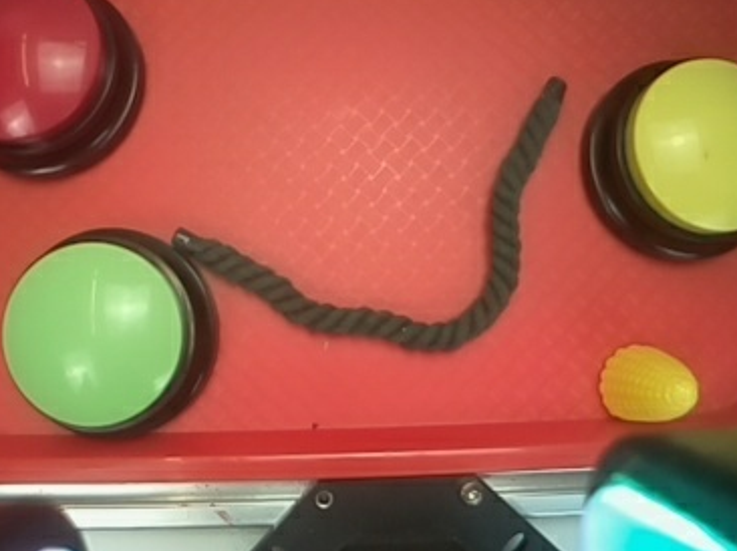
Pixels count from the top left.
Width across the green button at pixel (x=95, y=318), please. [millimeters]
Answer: Around 69 mm.
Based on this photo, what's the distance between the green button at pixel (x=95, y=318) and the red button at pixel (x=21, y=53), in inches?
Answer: Around 4.2 in.
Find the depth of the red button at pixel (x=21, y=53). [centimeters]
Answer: Around 25.0 cm.
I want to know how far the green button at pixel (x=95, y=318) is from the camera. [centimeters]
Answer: Around 24.7 cm.
